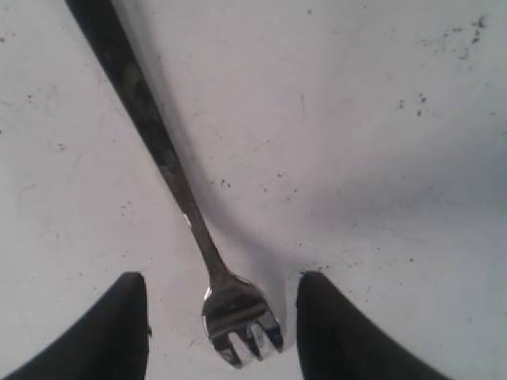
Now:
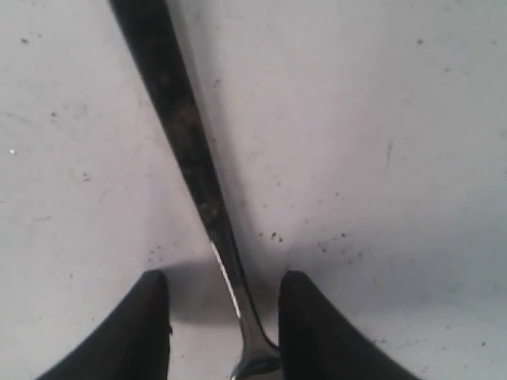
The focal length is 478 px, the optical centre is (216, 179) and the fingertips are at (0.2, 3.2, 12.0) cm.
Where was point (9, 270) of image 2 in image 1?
[3, 236]
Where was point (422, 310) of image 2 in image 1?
[354, 234]
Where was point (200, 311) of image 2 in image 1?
[170, 257]
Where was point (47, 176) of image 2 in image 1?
[29, 149]
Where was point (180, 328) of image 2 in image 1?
[155, 275]
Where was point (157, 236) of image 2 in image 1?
[126, 193]
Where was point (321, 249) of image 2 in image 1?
[263, 189]
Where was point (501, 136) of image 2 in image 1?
[386, 80]
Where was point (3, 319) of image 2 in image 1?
[2, 283]
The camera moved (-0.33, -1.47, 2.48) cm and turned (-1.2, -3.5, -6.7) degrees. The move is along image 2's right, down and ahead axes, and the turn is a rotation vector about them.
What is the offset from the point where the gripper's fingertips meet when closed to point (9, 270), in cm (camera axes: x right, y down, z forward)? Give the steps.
Same point in image 1: (3, 236)
Lens distortion: small
With the camera's turn undone = (3, 236) rotated by (1.2, 3.5, 6.7) degrees = (33, 202)
Disparity in y = 202 − 270 = -68 px
Pixels from centre = 202 − 179 = 23 px
Depth = (focal length × move down − pixels from centre × move ahead) ÷ disparity = (478 × (-1.47) − 23 × 2.48) ÷ (-68) = (-702.66 − 57.04) ÷ (-68) = -759.7 ÷ (-68) = 11.2 cm
Right of the camera = (x − centre x) × depth ÷ focal length = (9 − 216) × 11.2 ÷ 478 = -4.9 cm
Down from the camera = (y − centre y) × depth ÷ focal length = (270 − 179) × 11.2 ÷ 478 = 2.1 cm
From the fingertips = (right, down, depth) − fingertips = (-4.9, 2.1, 11.2) − (0.2, 3.2, 12.0) = (-5.1, -1.1, -0.8) cm
Between the fingers? maybe
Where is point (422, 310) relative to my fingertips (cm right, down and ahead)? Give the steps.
Same point in image 1: (354, 234)
Lens distortion: small
With the camera's turn undone = (354, 234) rotated by (1.2, 3.5, 6.7) degrees = (379, 243)
Disparity in y = 243 − 310 = -67 px
Pixels from centre = 243 − 179 = 64 px
Depth = (focal length × move down − pixels from centre × move ahead) ÷ disparity = (478 × (-1.47) − 64 × 2.48) ÷ (-67) = (-702.66 − 158.72) ÷ (-67) = -861.38 ÷ (-67) = 12.9 cm
Right of the camera = (x − centre x) × depth ÷ focal length = (422 − 216) × 12.9 ÷ 478 = 5.6 cm
Down from the camera = (y − centre y) × depth ÷ focal length = (310 − 179) × 12.9 ÷ 478 = 3.5 cm
From the fingertips = (right, down, depth) − fingertips = (5.6, 3.5, 12.9) − (0.2, 3.2, 12.0) = (5.4, 0.3, 0.9) cm
Between the fingers? no
